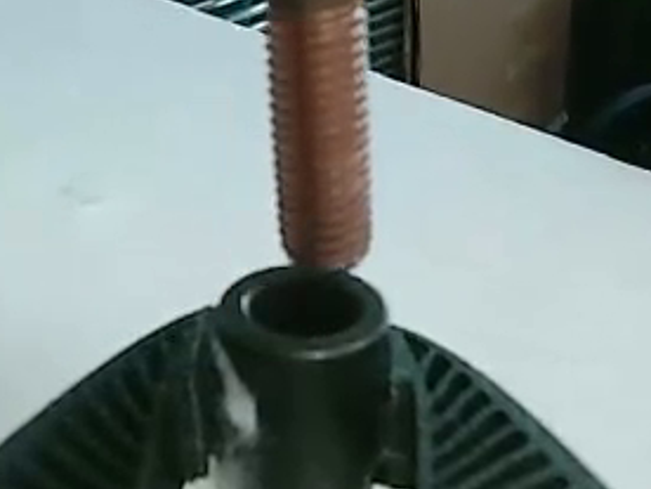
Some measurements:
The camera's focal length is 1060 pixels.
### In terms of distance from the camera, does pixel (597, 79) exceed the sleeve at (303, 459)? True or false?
true

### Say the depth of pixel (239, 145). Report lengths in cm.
Estimated at 46.2cm.

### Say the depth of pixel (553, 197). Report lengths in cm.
44.2cm.

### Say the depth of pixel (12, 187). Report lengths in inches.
It's about 16.5in away.

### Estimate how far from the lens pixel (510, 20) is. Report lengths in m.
1.310m.

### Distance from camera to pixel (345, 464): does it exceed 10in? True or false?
false

